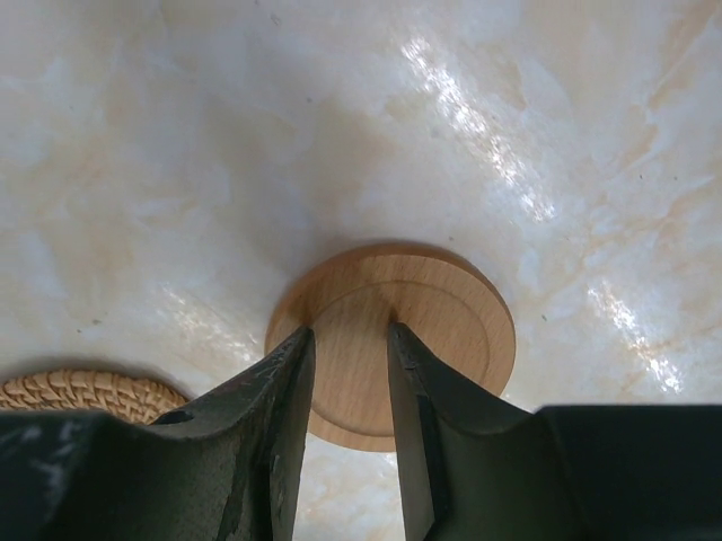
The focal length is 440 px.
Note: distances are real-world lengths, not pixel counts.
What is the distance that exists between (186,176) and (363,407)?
0.343 ft

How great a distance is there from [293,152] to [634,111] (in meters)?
0.101

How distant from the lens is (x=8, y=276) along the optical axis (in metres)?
0.141

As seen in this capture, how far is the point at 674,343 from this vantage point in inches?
6.74

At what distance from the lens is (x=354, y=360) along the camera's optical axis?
0.526 feet

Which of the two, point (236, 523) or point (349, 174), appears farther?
point (349, 174)

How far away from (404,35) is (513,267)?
81 mm

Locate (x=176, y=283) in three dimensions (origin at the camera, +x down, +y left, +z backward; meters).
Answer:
(0.003, 0.061, -0.146)

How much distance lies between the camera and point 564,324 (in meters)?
0.163

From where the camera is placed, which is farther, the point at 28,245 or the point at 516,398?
the point at 516,398

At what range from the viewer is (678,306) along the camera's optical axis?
16.3 cm

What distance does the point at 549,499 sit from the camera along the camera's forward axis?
0.118ft

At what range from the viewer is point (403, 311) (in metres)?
0.151

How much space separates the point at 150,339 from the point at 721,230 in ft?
0.661

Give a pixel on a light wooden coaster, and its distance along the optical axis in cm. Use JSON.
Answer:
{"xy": [451, 304], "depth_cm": 15.0}

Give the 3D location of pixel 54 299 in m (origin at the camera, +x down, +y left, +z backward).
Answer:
(0.008, 0.102, -0.146)

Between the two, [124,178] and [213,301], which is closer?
[124,178]

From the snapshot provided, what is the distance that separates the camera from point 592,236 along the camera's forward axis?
14.7cm
